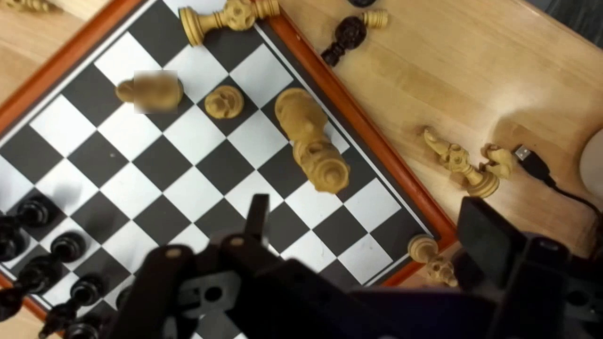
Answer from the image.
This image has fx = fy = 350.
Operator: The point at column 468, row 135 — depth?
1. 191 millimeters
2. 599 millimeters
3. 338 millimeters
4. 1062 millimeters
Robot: 3
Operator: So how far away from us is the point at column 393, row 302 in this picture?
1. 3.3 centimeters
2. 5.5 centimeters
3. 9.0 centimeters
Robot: 3
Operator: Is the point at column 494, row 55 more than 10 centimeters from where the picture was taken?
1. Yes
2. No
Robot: 1
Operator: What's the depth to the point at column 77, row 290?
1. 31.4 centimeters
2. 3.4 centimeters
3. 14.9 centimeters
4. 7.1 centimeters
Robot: 1
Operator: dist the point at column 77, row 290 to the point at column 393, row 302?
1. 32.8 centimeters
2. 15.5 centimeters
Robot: 1
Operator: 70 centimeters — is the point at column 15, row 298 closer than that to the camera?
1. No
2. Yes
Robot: 2
